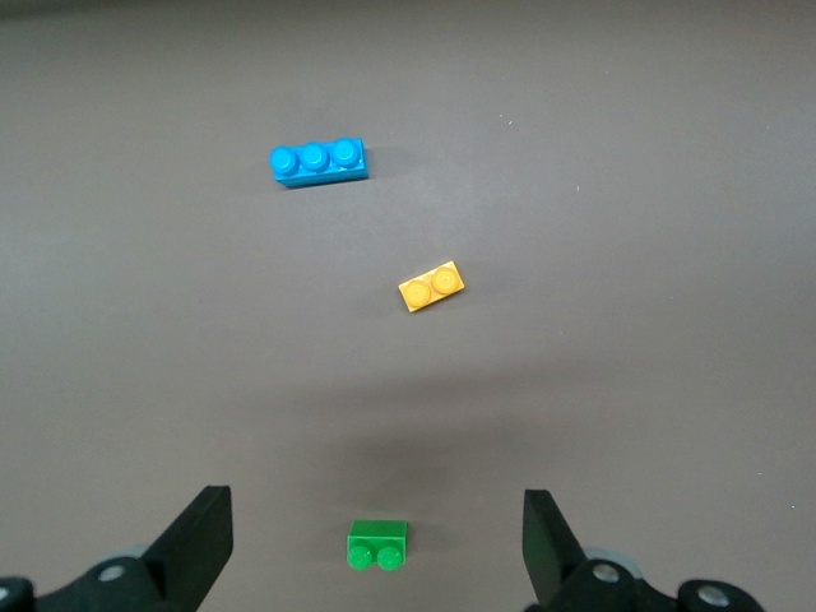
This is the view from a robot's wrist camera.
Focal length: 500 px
How should I move — left/right, up/down — so the gripper aims at the small yellow-orange plastic block at 437,283 in millimetres? Number only. Use signs: + is right and down. -> 36, -60
How much reach is still needed along the approach axis to get level with the blue brick at 315,162 in millimetres? Number only. -> 347
Compute the displacement from the fingertips to the green brick at 375,541 in the end-effector frame. (in millimetres) Number only. Positive means right and down and forward. -> -29, 215, 346
Tell me the sideways offset of the blue brick at 315,162 relative to the end effector. (in millimetres) Number only. Count right as positive. -> -87
